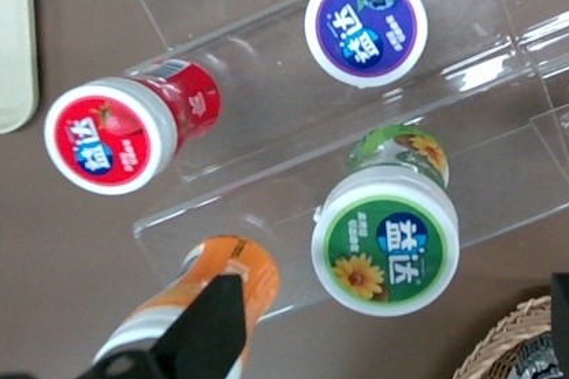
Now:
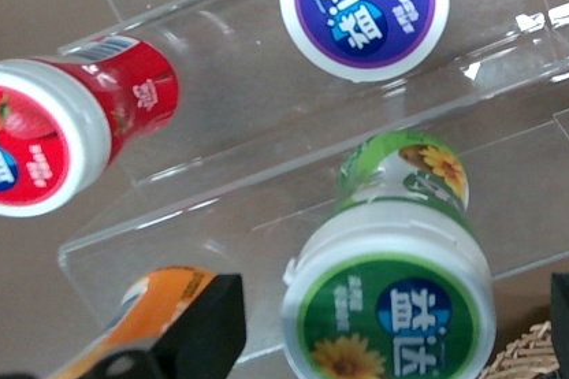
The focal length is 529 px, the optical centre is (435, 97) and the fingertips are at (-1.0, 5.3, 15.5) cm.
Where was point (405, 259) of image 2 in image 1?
[395, 200]
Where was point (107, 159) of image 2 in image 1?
[174, 151]
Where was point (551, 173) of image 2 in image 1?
[514, 156]
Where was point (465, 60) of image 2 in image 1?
[449, 72]
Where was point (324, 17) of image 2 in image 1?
[337, 40]
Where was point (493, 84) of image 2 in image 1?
[468, 88]
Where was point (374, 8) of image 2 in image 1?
[373, 33]
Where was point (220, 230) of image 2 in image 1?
[258, 207]
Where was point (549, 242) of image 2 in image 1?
[514, 212]
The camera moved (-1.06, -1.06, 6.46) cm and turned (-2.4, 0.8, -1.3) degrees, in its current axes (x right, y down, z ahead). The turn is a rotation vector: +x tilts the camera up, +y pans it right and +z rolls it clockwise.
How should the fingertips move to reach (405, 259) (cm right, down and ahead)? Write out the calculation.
Same point in image 1: (395, 200)
Lens distortion: small
Without the rotation = (395, 200) rotated by (2.4, -0.8, 1.3) degrees = (386, 176)
Disparity in y = 176 - 259 = -83 px
Pixels from centre = 176 - 97 = 79 px
Depth = (focal length × move down - pixels from centre × move ahead) / disparity = (529 × (-1.06) - 79 × 6.46) / (-83) = (-560.74 - 510.34) / (-83) = -1071.08 / (-83) = 12.9 cm
Right of the camera = (x - centre x) × depth / focal length = (405 - 435) × 12.9 / 529 = -0.7 cm
Down from the camera = (y - centre y) × depth / focal length = (259 - 97) × 12.9 / 529 = 4.0 cm
Offset = (right, down, depth) - fingertips = (-0.7, 4.0, 12.9) - (-1.0, 5.3, 15.5) = (0.3, -1.3, -2.6) cm
Between the fingers? maybe
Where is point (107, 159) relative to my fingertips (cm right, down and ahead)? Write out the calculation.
Same point in image 1: (174, 151)
Lens distortion: small
Without the rotation = (174, 151) rotated by (2.4, -0.8, 1.3) degrees = (165, 123)
Disparity in x = 165 - 107 = 58 px
Pixels from centre = 165 - 435 = -270 px
Depth = (focal length × move right - pixels from centre × move ahead) / disparity = (529 × (-1.06) - (-270) × 6.46) / 58 = (-560.74 - (-1744.2)) / 58 = 1183.46 / 58 = 20.4 cm
Right of the camera = (x - centre x) × depth / focal length = (107 - 435) × 20.4 / 529 = -12.6 cm
Down from the camera = (y - centre y) × depth / focal length = (159 - 97) × 20.4 / 529 = 2.4 cm
Offset = (right, down, depth) - fingertips = (-12.6, 2.4, 20.4) - (-1.0, 5.3, 15.5) = (-11.6, -2.9, 4.9) cm
Between the fingers? no
